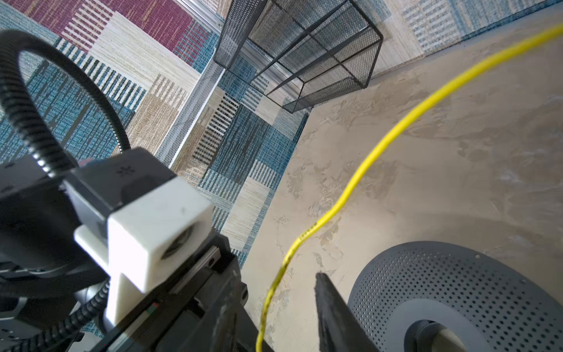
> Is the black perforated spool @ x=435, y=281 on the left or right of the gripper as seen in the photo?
For the black perforated spool @ x=435, y=281, it's right.
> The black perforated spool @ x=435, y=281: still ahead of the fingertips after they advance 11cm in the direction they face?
No
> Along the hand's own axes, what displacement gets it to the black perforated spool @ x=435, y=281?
Move 16.2cm to the right, 9.6cm down and 7.1cm forward.
